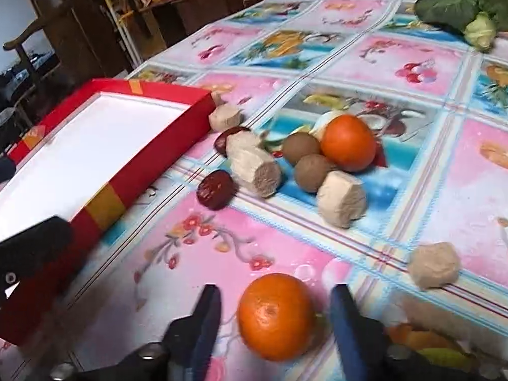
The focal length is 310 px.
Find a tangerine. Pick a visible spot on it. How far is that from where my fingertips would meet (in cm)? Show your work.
Where the fingertips would meet: at (276, 301), depth ≈ 12.9 cm
Tangerine: at (276, 317), depth ≈ 10.8 cm
Ahead = object depth - fingertip depth = 10.8 - 12.9 = -2.1 cm
Right of the fingertips ≈ 0.0 cm
Down from the fingertips ≈ 0.0 cm
Straight-line distance = sqrt(ahead^2 + right^2 + down^2) = sqrt((-2.1)^2 + 0.0^2 + 0.0^2) = 2.1 cm
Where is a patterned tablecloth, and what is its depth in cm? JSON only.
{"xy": [505, 206], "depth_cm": 14.2}
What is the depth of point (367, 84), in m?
0.248
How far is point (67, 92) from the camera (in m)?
3.170
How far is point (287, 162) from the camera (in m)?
0.205
